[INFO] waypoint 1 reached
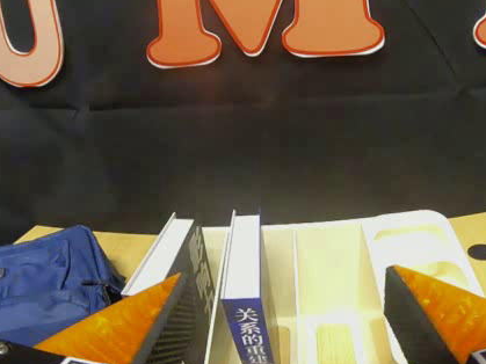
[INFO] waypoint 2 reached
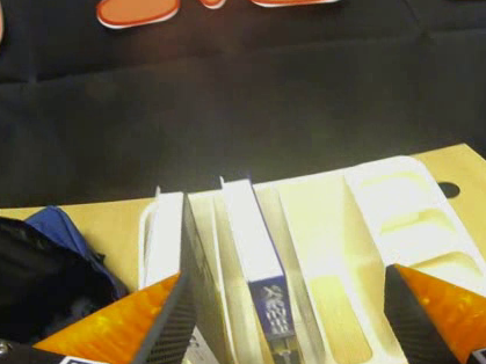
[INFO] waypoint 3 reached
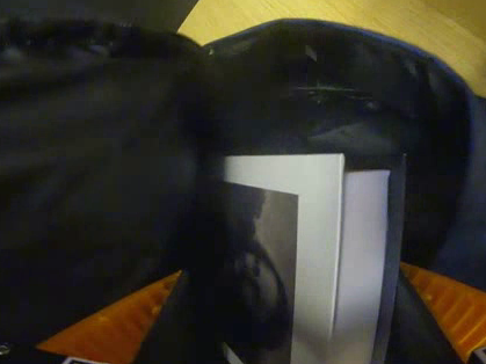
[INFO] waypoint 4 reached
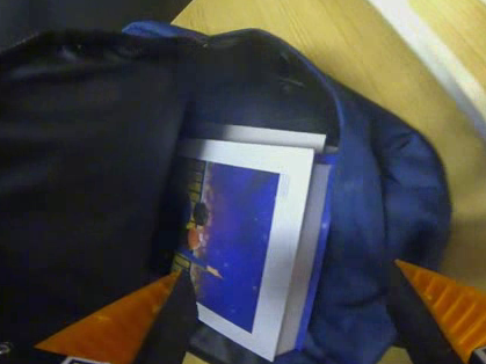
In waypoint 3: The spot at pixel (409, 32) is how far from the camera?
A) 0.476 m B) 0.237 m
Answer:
B) 0.237 m
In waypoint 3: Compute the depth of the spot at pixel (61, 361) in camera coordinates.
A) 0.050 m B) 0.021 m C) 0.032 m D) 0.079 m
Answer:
D) 0.079 m
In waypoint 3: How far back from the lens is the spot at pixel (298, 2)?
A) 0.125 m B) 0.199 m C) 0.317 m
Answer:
C) 0.317 m
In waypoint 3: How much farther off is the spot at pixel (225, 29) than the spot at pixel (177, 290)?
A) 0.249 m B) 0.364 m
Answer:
A) 0.249 m
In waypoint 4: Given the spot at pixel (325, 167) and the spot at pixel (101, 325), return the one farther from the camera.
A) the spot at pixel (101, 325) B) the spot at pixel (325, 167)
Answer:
B) the spot at pixel (325, 167)
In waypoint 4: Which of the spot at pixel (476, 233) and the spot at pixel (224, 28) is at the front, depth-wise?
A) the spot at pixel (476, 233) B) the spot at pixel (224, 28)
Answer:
A) the spot at pixel (476, 233)
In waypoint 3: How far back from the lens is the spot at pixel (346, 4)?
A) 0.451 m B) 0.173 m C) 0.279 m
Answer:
C) 0.279 m
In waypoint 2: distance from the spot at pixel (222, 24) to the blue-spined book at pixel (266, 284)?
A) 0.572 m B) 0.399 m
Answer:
B) 0.399 m
